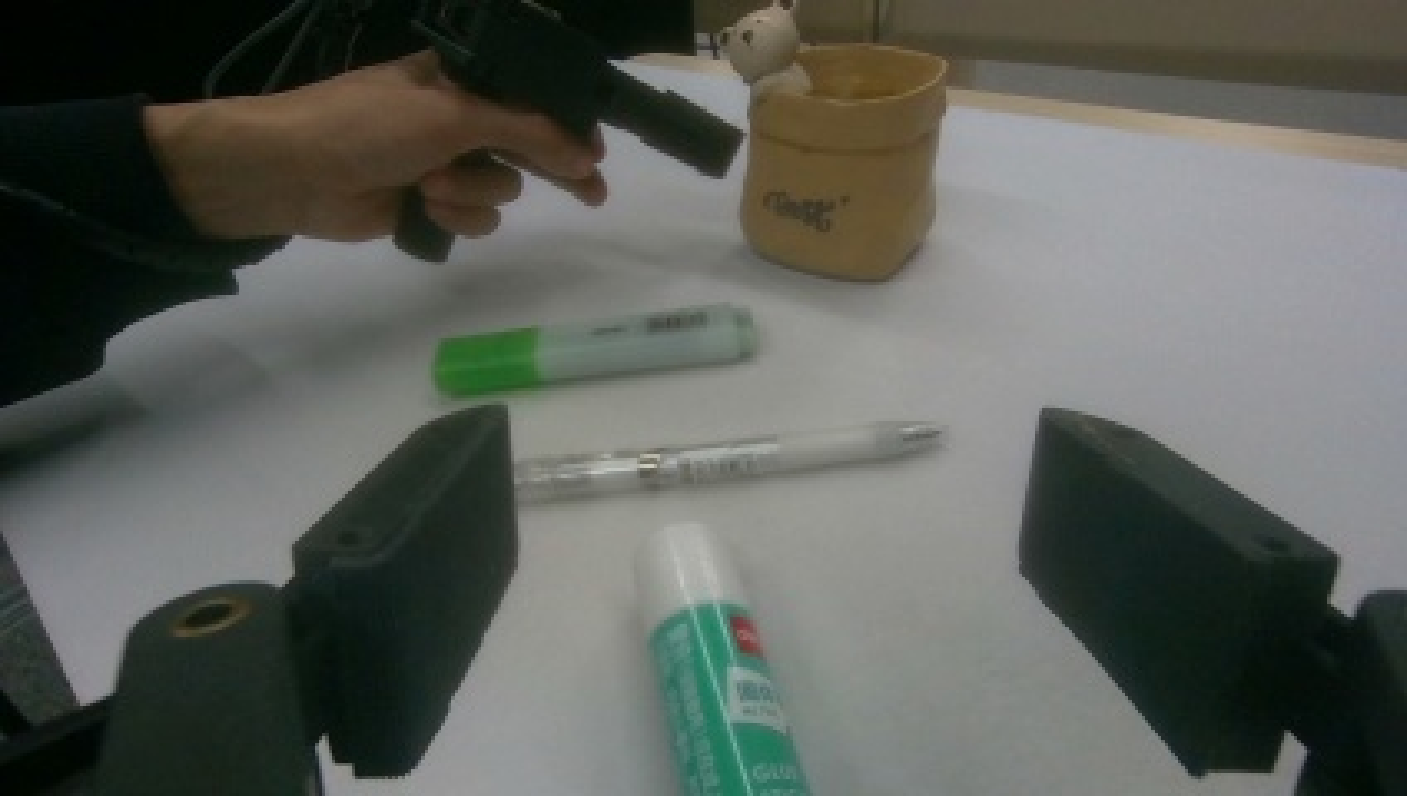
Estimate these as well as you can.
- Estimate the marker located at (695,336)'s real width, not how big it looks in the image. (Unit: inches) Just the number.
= 0.8
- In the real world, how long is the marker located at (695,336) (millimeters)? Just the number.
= 119
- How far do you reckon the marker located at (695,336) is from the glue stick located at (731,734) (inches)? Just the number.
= 6.2
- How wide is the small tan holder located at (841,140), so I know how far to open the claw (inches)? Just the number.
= 2.9
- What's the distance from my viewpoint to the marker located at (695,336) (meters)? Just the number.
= 0.270
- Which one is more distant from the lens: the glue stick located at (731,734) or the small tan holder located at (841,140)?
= small tan holder
